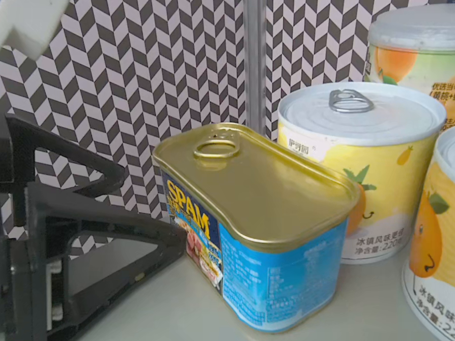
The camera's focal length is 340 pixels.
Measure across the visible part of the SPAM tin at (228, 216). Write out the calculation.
True size ≈ 9.0 cm
Endpoints: (163, 183), (337, 272)
Size in pixels = √((337 − 163)² + (272 − 183)²) = 195 px
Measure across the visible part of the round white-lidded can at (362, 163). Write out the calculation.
True size ≈ 9.6 cm
Endpoints: (362, 82), (362, 263)
Size in pixels = 263 − 82 = 181 px
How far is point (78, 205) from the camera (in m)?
0.13
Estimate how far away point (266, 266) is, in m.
0.12
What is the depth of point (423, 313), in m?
0.14
